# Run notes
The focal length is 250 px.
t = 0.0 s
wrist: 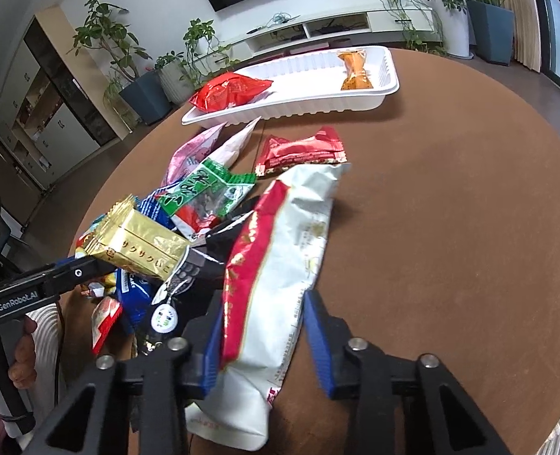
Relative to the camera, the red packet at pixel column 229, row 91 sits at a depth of 29.3 centimeters.
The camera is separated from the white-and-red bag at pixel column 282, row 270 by 12.0 centimeters.
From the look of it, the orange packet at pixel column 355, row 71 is 25.7 centimeters from the camera.
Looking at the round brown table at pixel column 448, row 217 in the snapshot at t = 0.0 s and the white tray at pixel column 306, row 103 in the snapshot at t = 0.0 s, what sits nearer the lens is the round brown table.
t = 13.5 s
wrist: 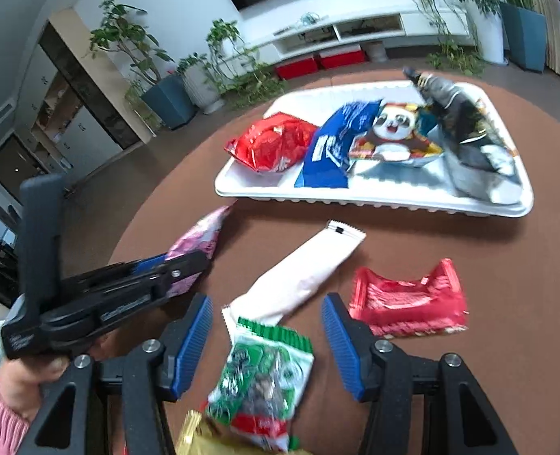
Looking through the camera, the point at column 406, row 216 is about 16.9 centimeters away.
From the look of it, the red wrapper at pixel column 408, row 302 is 11.9 centimeters from the camera.
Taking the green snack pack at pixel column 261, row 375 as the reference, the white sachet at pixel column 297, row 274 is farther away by 3.9 centimeters.
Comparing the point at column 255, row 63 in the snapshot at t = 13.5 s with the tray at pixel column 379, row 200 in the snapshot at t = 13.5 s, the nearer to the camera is the tray at pixel column 379, row 200 in the snapshot at t = 13.5 s.
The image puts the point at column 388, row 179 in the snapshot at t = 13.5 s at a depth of 19.0 centimeters.
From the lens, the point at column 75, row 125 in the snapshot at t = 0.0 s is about 206.6 centimeters away.
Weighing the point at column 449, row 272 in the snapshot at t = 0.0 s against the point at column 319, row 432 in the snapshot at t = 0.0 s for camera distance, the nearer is the point at column 319, row 432 in the snapshot at t = 0.0 s.
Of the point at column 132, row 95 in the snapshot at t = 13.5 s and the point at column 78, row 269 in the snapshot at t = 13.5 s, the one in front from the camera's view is the point at column 78, row 269 in the snapshot at t = 13.5 s.
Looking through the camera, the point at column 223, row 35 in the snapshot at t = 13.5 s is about 143.5 centimeters away.
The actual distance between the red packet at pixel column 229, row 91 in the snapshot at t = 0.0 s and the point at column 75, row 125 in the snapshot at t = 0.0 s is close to 315.6 centimeters.
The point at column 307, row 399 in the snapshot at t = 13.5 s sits 11.9 centimeters from the camera.
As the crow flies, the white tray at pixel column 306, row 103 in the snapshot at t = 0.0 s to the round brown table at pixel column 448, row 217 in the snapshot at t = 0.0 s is 17.6 centimeters.
